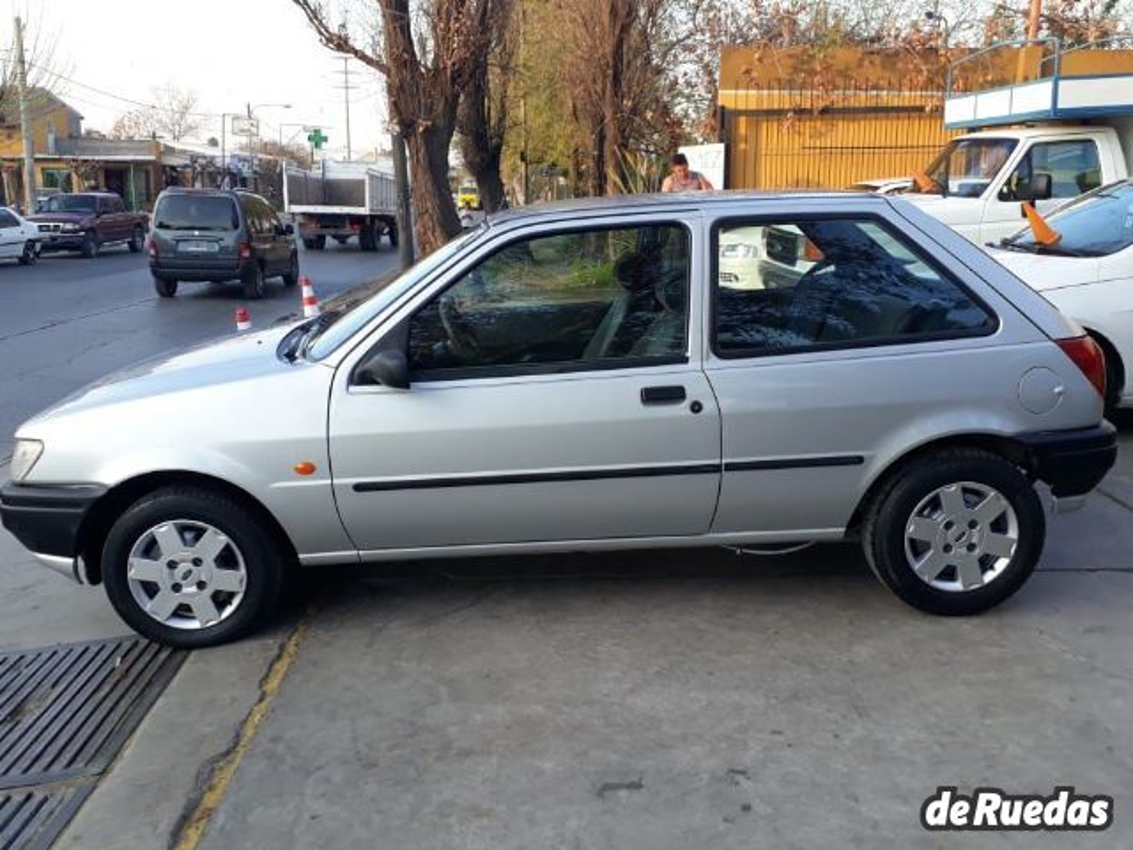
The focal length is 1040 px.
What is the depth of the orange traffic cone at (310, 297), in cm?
956.2
